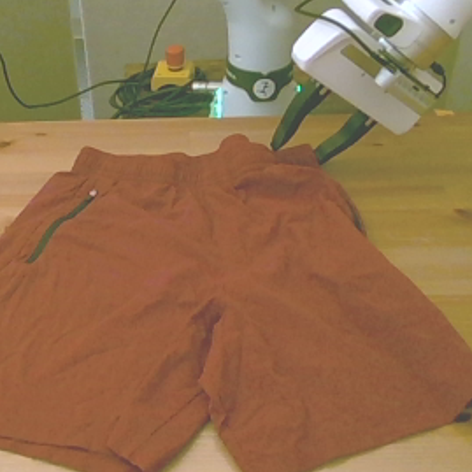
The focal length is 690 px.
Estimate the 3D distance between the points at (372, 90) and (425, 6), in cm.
11.1
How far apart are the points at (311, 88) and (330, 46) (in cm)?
6.2
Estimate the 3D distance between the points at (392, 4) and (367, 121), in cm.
14.8
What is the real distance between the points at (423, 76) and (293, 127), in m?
0.161
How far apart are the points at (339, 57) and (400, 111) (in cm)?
12.8
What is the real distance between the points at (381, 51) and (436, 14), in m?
0.067
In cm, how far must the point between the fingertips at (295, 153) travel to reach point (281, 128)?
4.8
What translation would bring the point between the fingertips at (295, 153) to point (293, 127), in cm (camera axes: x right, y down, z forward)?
-1.0, -3.0, -4.0
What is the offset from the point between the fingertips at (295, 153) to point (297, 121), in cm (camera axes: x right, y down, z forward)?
-0.7, -3.6, -4.4
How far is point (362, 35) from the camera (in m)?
0.737
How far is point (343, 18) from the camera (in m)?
0.737
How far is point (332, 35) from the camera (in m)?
0.733
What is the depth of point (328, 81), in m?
0.774
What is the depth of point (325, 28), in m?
0.743
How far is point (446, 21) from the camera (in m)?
0.732
